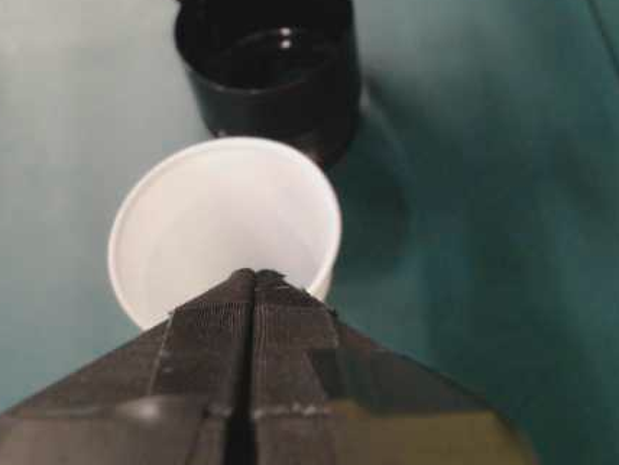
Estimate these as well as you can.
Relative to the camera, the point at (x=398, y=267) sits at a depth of 369 millimetres.
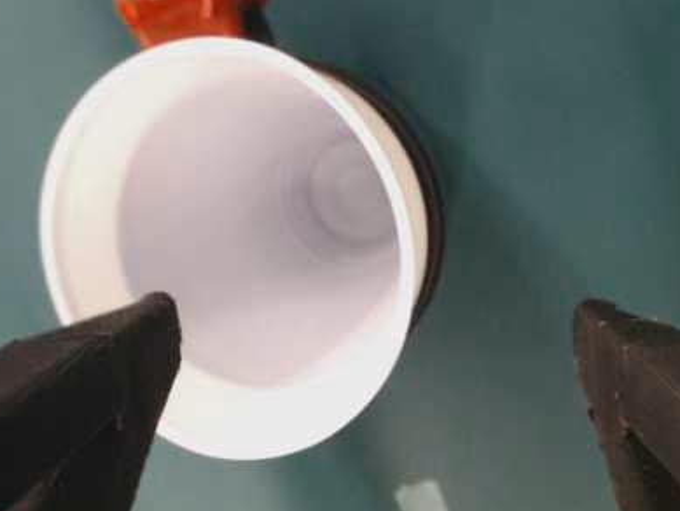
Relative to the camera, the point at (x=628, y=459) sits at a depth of 107 millimetres.
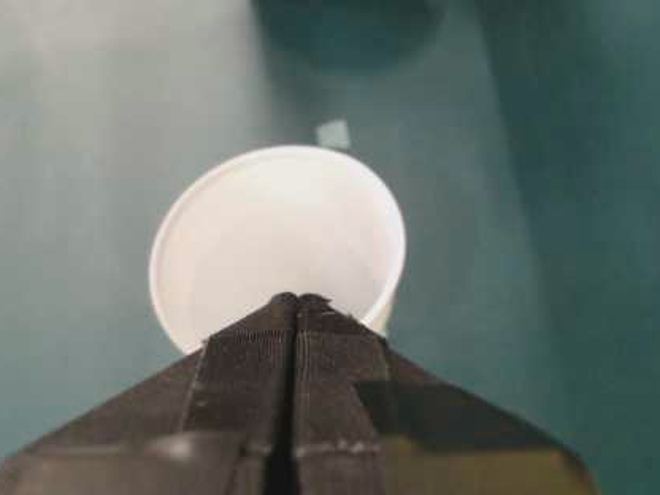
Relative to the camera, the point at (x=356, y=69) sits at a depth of 431 millimetres.
